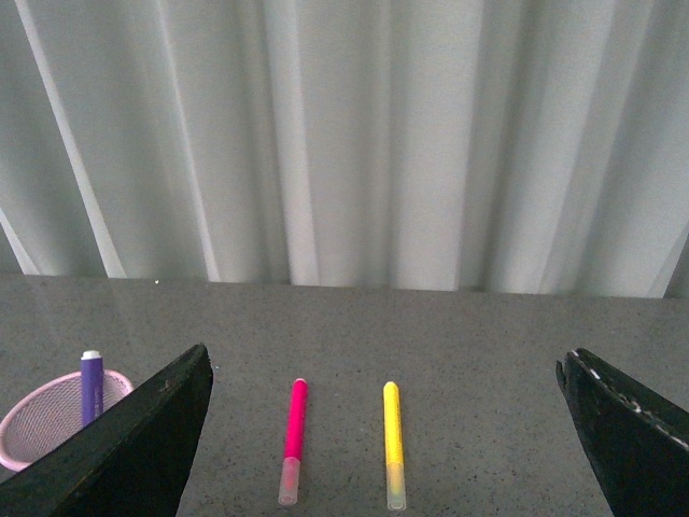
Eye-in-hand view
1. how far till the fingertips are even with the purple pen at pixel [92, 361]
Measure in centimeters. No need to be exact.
18
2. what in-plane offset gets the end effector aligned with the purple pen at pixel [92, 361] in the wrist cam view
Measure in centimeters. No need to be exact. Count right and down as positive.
-21, +16
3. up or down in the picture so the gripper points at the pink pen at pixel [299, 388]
down
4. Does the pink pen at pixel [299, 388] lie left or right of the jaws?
left
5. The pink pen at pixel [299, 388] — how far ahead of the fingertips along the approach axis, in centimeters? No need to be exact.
26
